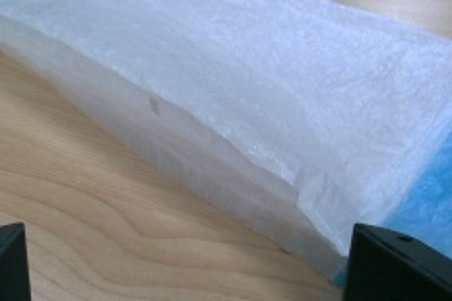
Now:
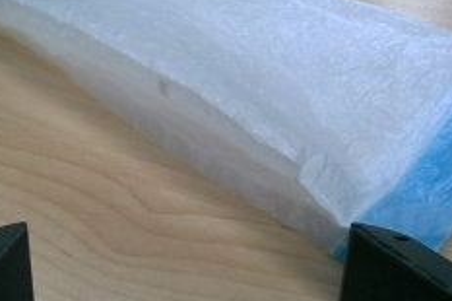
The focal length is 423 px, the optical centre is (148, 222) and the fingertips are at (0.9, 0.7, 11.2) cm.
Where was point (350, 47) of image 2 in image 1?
[347, 56]
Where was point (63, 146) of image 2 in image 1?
[52, 166]
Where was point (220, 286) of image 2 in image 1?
out of view
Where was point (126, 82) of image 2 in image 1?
[116, 99]
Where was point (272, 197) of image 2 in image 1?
[270, 219]
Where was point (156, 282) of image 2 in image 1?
out of view
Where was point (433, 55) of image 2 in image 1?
[432, 64]
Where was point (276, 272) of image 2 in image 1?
[274, 300]
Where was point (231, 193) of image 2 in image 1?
[227, 214]
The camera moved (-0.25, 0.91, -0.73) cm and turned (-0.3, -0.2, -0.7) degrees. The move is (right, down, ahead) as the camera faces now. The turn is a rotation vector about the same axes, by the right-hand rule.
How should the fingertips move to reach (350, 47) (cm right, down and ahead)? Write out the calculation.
In image 1: (347, 56)
Lens distortion: small
Without the rotation = (347, 56) rotated by (0.3, 0.2, 0.7) degrees = (351, 56)
Parallax in y = 56 − 47 = 9 px, too small to triangulate
Depth ≈ 26.7 cm
Right of the camera ≈ 12.9 cm
Down from the camera ≈ -11.1 cm
From the fingertips = (right, down, depth) − fingertips = (12.9, -11.1, 26.7) − (0.9, 0.7, 11.2) = (12.0, -11.8, 15.5) cm
Between the fingers? no
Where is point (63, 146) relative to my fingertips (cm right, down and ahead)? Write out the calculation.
In image 1: (52, 166)
Lens distortion: small
Without the rotation = (52, 166) rotated by (0.3, 0.2, 0.7) degrees = (54, 163)
Parallax in y = 163 − 146 = 17 px
Pixels from centre = 163 − 222 = -59 px
Depth = (focal length × move down − pixels from centre × move ahead) / parallax = (423 × 0.91 − (-59) × (-0.73)) / 17 = (384.93 − 43.07) / 17 = 341.86 / 17 = 20.1 cm
Right of the camera = (x − centre x) × depth / focal length = (63 − 148) × 20.1 / 423 = -4.0 cm
Down from the camera = (y − centre y) × depth / focal length = (146 − 222) × 20.1 / 423 = -3.6 cm
From the fingertips = (right, down, depth) − fingertips = (-4.0, -3.6, 20.1) − (0.9, 0.7, 11.2) = (-4.9, -4.3, 8.9) cm
Between the fingers? no
